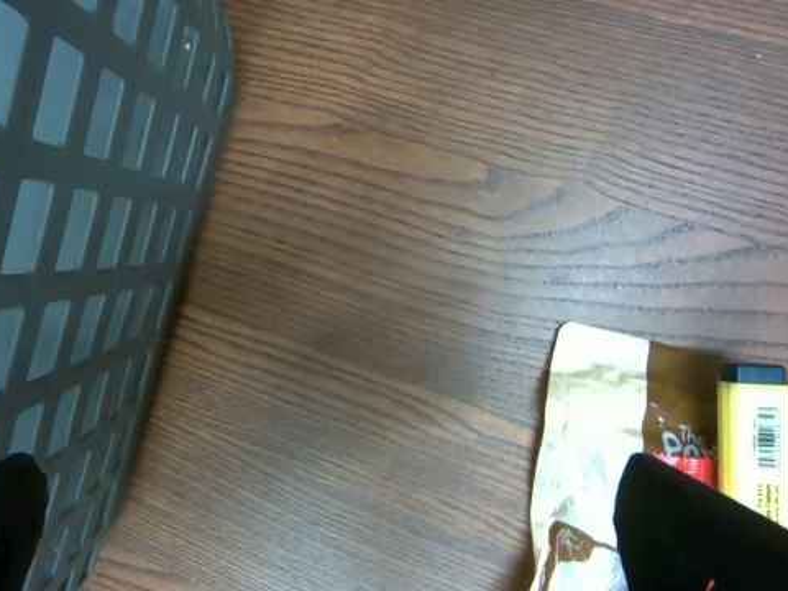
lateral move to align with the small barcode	186 millimeters right
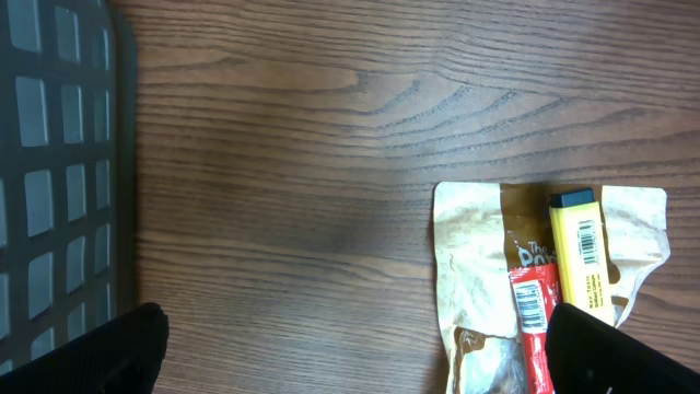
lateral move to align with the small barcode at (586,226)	137 millimeters right
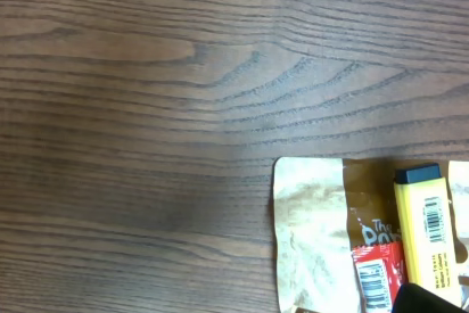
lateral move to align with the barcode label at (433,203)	137 millimeters right
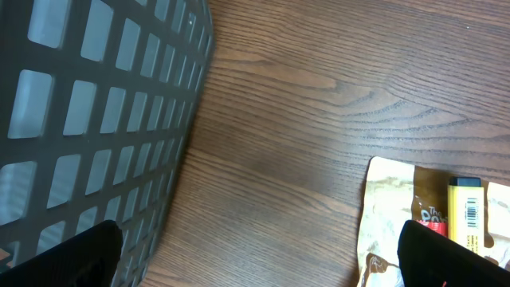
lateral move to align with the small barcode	187 millimeters right
